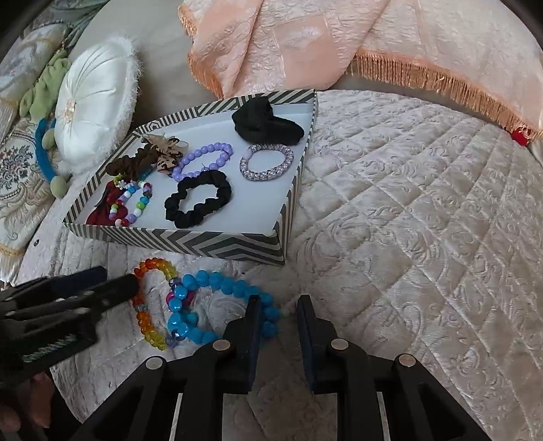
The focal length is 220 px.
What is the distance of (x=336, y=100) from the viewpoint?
0.30 m

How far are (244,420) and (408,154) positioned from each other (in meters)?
0.26

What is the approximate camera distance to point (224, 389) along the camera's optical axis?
5.8cm

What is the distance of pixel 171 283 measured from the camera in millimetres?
145

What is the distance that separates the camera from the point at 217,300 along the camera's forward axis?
0.14 metres

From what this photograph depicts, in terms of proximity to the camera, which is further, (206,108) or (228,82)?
(228,82)

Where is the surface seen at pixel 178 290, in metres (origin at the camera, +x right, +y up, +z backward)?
(-0.062, -0.045, -0.134)

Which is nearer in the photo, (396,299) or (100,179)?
(396,299)

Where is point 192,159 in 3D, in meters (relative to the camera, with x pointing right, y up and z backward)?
(-0.097, 0.078, -0.256)

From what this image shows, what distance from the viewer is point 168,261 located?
0.535ft

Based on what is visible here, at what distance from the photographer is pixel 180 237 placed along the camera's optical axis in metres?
0.14

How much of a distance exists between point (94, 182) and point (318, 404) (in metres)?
0.40

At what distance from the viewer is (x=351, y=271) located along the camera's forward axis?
0.13 m

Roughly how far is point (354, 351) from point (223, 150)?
0.790 feet

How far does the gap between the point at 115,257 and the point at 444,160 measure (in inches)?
14.26

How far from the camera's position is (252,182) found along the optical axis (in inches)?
7.84

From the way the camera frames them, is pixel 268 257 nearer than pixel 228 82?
Yes

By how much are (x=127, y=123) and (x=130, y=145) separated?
0.12m

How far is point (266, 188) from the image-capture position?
19.0 cm

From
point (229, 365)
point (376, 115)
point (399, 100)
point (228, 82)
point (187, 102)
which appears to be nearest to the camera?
point (229, 365)

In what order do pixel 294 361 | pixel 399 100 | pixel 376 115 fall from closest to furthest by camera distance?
pixel 294 361 < pixel 376 115 < pixel 399 100

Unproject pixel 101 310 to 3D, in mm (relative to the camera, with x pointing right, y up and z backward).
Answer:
(-106, -51, -98)

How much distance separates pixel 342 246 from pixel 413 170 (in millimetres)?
114
